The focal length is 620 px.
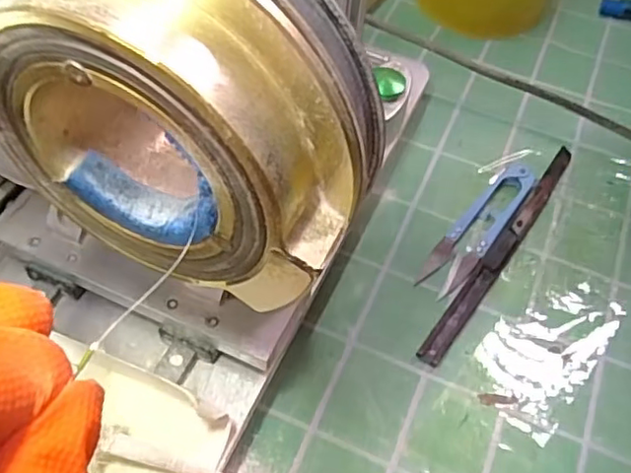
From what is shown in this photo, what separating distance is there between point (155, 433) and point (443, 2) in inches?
14.82

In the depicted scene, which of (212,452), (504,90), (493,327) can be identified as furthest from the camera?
(504,90)

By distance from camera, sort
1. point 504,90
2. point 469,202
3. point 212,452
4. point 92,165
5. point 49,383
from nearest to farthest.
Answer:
point 49,383 → point 92,165 → point 212,452 → point 469,202 → point 504,90

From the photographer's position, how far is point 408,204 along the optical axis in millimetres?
362

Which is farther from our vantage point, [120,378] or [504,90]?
[504,90]

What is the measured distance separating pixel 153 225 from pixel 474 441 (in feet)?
0.589

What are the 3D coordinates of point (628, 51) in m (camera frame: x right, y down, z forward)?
(0.230, -0.136, 0.456)

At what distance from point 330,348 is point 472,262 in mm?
93

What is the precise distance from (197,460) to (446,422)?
0.376 feet

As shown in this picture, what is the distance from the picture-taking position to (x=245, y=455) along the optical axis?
27.2cm

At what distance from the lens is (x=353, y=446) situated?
276 millimetres

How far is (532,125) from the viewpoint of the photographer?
404mm

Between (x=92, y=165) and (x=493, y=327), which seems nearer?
(x=92, y=165)

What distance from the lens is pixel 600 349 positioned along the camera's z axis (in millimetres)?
312

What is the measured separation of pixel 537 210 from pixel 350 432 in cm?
17.0

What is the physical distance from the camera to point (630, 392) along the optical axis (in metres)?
0.300

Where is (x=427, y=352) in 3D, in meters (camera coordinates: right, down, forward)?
(0.055, 0.057, 0.304)

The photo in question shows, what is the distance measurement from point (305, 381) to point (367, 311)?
0.162 feet

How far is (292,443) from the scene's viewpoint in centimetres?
27.6

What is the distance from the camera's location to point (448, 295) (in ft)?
1.064

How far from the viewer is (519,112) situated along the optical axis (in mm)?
408

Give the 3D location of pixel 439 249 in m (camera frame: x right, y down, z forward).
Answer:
(0.068, 0.007, 0.339)

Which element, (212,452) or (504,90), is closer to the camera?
(212,452)
